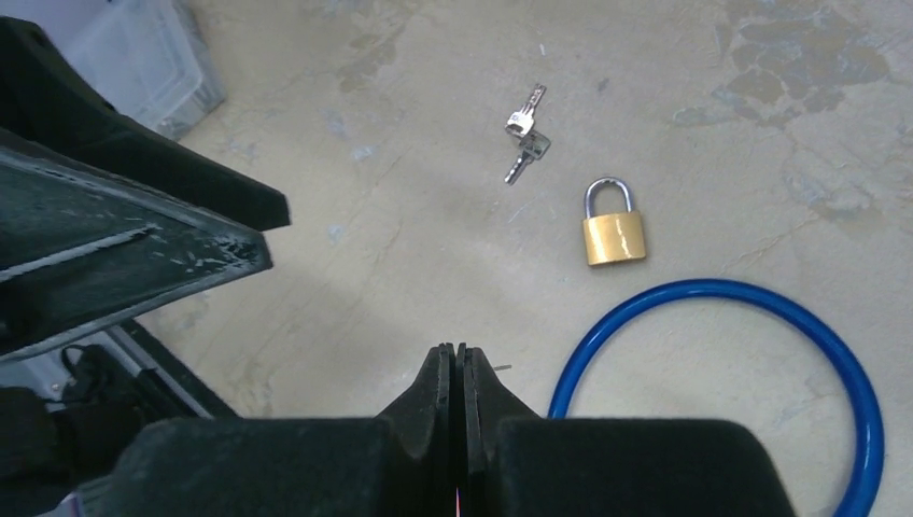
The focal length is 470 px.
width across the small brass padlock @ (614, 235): 3.7 centimeters.
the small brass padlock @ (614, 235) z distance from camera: 29.7 centimeters.
